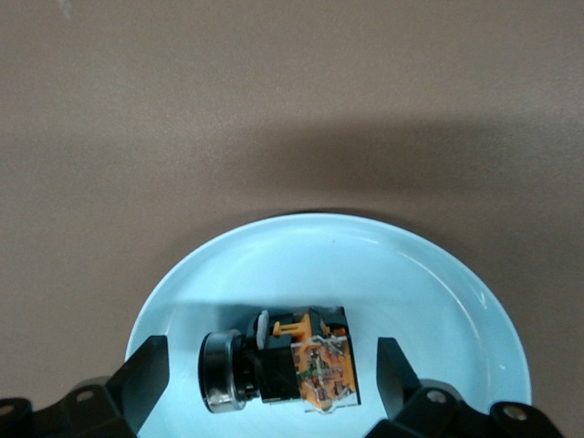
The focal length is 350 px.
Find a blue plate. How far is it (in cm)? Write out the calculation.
Position in the image: (402, 289)
Opposite edges: (134, 325), (512, 325)
Size in the image = 512 - 134 = 378 px
Real size ~ 16.9 cm
Depth = focal length * real size / size in the image = 350 * 16.9 / 378 = 15.6 cm
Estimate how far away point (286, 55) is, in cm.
14.9
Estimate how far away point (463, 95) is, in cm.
14.7
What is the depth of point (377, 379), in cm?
14.8
